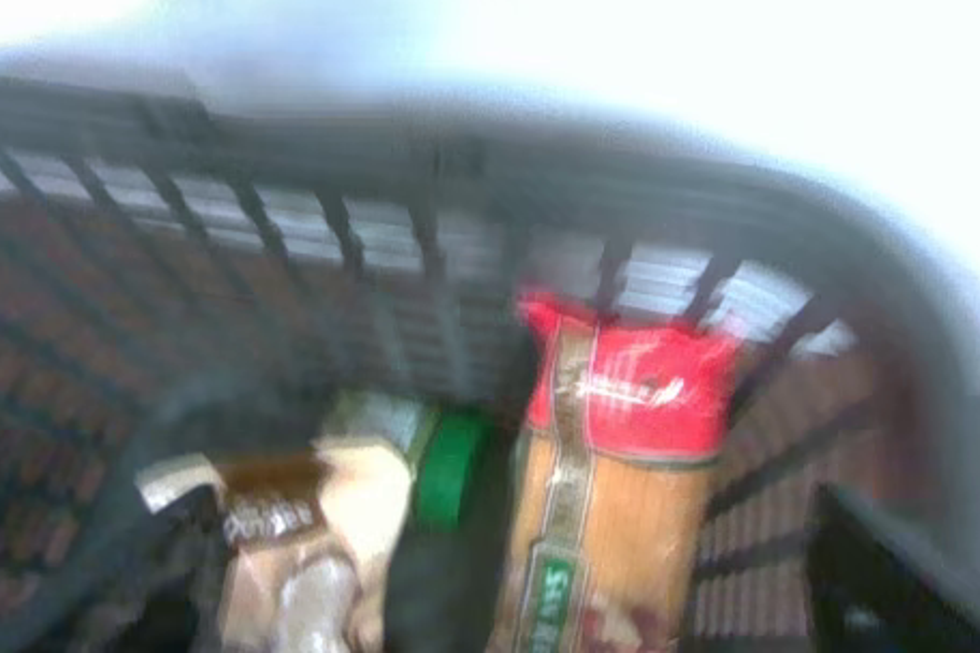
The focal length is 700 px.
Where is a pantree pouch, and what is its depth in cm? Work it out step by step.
Location: (630, 392)
Opposite edges: (523, 473), (707, 490)
Apparent size = sqrt((707 - 523)^2 + (490 - 473)^2) = 185 px
Real size ≈ 7.6 cm
Depth = focal length * real size / apparent size = 700 * 7.6 / 185 = 28.8 cm
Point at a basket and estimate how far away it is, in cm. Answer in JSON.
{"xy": [138, 265], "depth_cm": 34.3}
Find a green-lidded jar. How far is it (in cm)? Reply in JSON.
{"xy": [439, 434], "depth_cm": 39.3}
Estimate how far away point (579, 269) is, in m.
0.26
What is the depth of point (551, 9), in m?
0.29
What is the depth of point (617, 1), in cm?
27.7
